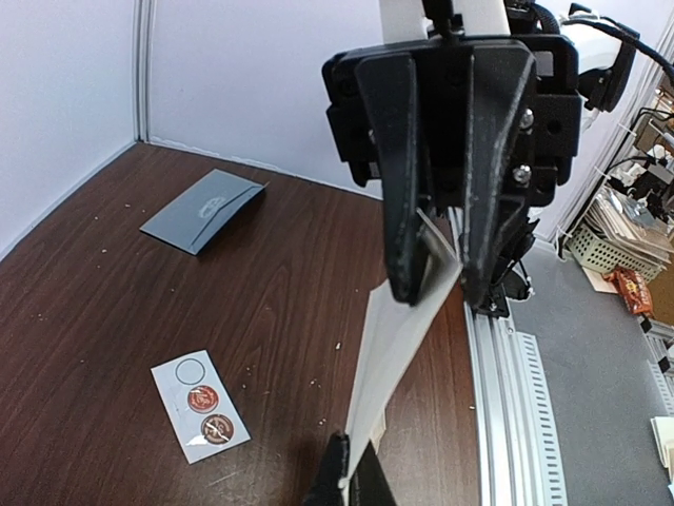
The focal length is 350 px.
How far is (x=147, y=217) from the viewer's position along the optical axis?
50.2 centimetres

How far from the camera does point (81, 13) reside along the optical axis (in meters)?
0.380

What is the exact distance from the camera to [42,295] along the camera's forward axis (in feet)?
1.137

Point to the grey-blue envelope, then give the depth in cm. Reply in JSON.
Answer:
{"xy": [203, 211], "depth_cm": 53.8}

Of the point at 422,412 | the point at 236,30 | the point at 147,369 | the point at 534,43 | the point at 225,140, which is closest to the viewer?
the point at 534,43

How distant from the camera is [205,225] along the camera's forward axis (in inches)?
20.34

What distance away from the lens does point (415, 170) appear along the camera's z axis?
0.082 meters

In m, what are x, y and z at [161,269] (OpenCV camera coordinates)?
(-0.250, 0.007, 0.437)

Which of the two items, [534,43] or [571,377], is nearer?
[534,43]

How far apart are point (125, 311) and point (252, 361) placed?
6.75 inches

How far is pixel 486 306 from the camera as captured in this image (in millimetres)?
522

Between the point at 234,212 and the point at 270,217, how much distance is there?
2.39 inches

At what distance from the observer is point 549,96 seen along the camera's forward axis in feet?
0.342

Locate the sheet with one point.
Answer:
(405, 337)

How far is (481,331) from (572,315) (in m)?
0.238

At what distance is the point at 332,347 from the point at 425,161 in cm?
34.4

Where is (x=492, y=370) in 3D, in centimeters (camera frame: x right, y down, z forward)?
(19.9, 14.5, 44.3)

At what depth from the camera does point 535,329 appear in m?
0.522

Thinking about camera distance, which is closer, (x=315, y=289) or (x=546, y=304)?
(x=315, y=289)
